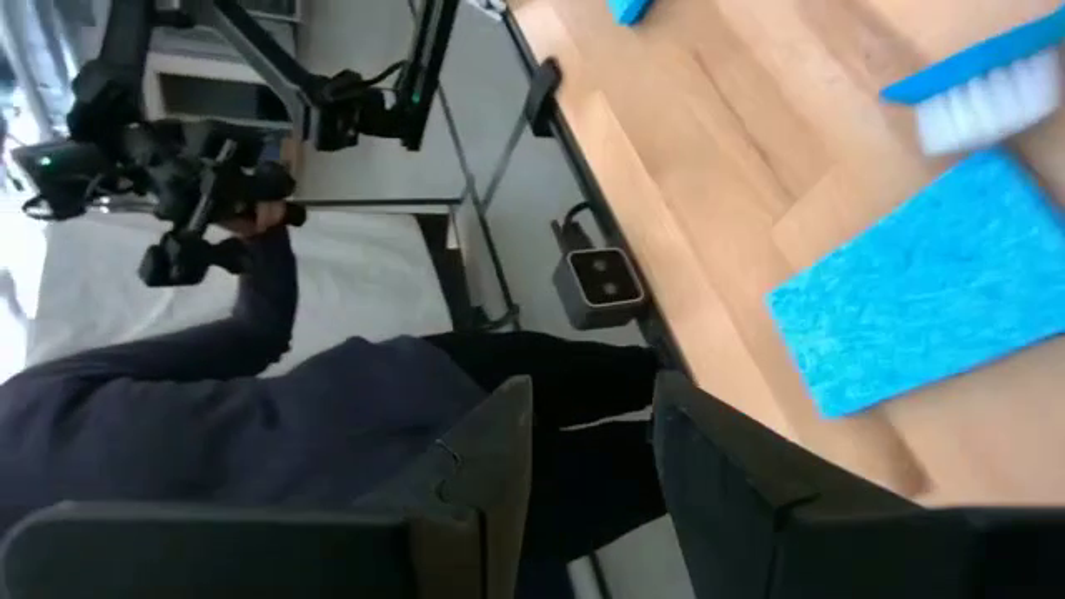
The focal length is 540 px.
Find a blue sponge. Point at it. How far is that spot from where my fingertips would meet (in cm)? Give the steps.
Where the fingertips would meet: pixel (586, 393), depth ≈ 10.9 cm
Blue sponge: pixel (934, 297), depth ≈ 18.7 cm
Forward = object depth − fingertip depth = 18.7 − 10.9 = 7.8 cm
Right of the fingertips ≈ 13.1 cm
Down from the fingertips ≈ -2.0 cm
Total distance = √(forward² + right² + down²) = √(7.8² + 13.1² + (-2.0)²) = 15.4 cm
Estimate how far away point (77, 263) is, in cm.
201.9
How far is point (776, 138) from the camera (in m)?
0.259
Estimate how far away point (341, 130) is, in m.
0.683
